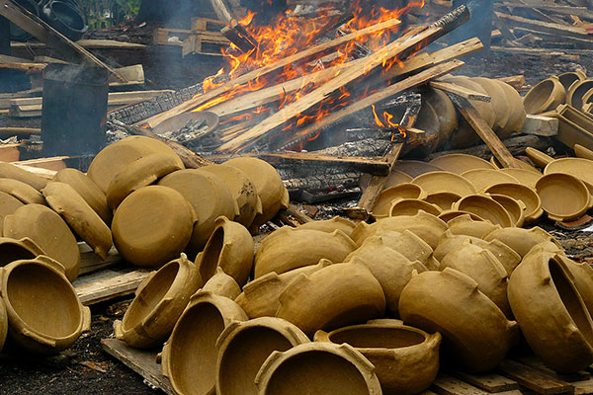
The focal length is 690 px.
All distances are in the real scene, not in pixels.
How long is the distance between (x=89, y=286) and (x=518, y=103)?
6.43 meters

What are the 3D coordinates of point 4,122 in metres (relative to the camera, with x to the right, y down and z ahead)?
(-4.19, -1.07, 9.87)

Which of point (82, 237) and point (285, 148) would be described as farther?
point (285, 148)

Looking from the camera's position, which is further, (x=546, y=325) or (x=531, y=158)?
(x=531, y=158)

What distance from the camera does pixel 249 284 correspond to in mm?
3426

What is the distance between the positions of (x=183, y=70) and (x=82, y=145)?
20.8 feet

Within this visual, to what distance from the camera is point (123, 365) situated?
374 centimetres

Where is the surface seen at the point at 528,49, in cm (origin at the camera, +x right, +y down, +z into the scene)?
(552, -352, 1639)

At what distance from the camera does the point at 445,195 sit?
645 centimetres

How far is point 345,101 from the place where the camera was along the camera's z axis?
8047 mm

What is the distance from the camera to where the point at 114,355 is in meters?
3.80

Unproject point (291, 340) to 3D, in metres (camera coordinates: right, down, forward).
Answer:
(-0.02, 0.61, 2.92)

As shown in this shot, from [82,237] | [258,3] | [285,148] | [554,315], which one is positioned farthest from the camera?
[258,3]

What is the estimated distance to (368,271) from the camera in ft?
11.3

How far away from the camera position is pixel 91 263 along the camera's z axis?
4.86m

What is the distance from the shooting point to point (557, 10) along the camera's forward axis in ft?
62.4

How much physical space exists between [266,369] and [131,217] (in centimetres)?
242

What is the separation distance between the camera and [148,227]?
4832 mm

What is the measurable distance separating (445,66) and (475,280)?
16.9ft

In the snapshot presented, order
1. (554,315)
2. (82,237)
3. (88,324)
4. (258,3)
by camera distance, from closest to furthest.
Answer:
(554,315), (88,324), (82,237), (258,3)

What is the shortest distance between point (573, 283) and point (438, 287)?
80 centimetres

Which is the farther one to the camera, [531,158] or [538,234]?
[531,158]

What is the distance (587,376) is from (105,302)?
295cm
